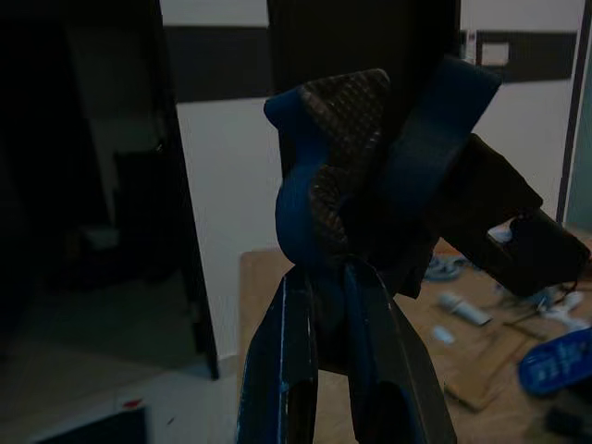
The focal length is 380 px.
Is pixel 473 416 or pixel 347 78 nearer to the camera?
pixel 347 78

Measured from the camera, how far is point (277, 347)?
2.75 inches

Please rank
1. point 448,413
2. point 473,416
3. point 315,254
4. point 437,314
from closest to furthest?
1. point 448,413
2. point 315,254
3. point 473,416
4. point 437,314

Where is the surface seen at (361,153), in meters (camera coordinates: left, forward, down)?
(-0.017, 0.100, -0.017)

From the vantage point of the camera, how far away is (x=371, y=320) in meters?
0.075

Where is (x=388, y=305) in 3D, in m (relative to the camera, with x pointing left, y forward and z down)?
(-0.019, 0.079, 0.019)

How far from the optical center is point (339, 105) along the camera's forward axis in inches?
3.83

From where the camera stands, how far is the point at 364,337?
0.240ft

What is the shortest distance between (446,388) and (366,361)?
43.1 cm

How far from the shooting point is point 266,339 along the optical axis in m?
0.074

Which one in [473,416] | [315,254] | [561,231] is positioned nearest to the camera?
[315,254]

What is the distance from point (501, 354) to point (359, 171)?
0.494 m

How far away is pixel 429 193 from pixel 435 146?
1.5cm

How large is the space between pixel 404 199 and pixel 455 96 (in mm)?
34

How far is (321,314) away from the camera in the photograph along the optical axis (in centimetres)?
9.0

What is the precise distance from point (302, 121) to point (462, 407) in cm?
42.8

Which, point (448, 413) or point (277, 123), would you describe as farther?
point (277, 123)

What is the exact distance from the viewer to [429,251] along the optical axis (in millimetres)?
148

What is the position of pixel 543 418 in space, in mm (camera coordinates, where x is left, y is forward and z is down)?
(-253, 383, 206)

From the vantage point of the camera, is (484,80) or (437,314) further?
(437,314)

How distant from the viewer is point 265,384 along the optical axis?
2.57 inches

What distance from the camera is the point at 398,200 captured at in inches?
4.71

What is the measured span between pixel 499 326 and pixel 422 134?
52.9 cm
